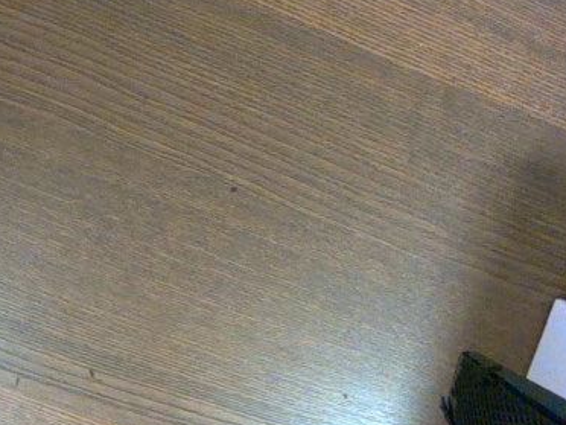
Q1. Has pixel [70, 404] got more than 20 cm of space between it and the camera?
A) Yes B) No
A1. A

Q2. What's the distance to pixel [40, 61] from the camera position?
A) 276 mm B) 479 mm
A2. A

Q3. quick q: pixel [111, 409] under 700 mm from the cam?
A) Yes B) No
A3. A

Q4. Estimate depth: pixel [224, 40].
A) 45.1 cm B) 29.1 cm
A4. B

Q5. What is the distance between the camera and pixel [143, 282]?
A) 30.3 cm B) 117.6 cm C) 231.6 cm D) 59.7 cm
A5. A

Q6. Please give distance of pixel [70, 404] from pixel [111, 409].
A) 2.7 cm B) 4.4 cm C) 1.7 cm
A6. A

